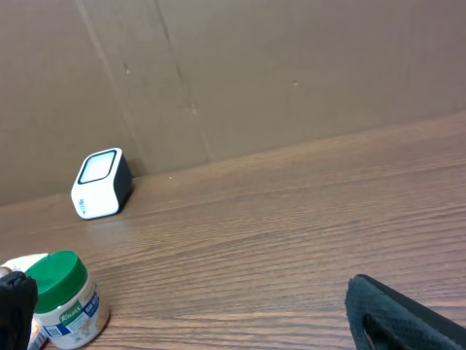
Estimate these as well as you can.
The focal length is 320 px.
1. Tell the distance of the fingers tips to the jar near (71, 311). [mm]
approx. 265 mm
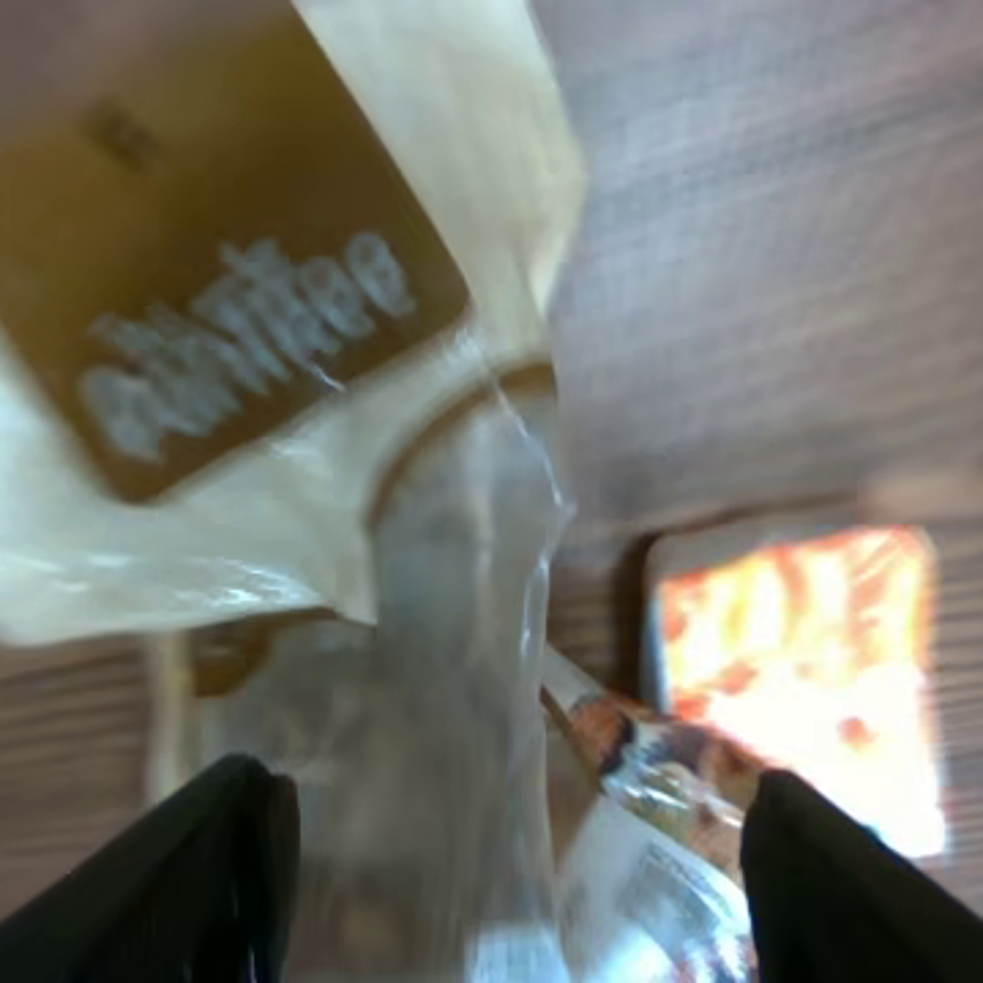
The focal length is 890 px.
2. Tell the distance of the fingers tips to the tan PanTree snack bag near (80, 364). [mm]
approx. 120 mm
